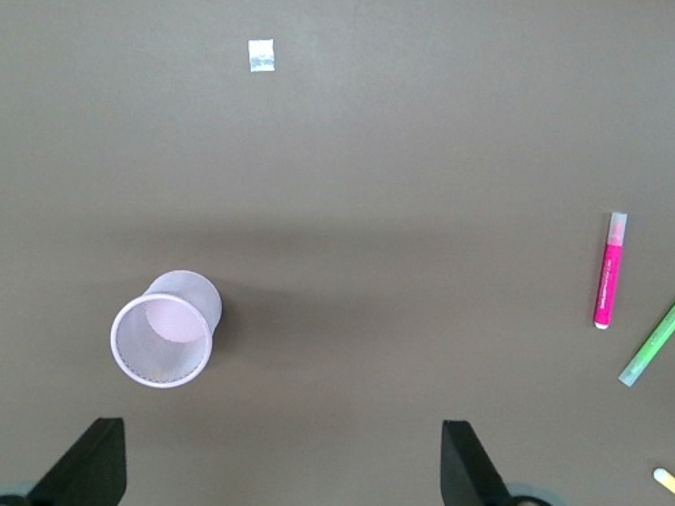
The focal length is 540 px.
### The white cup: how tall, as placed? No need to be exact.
Around 9 centimetres.

